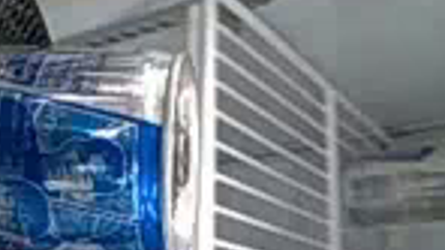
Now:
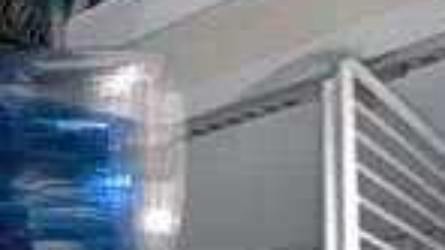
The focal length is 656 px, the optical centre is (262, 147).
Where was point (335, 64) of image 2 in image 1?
out of view
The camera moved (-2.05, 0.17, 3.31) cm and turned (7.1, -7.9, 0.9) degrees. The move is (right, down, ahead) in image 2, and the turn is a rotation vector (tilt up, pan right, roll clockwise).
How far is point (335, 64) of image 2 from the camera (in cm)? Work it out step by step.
In image 1: out of view, so can't triangulate
Estimated depth ≈ 33.9 cm
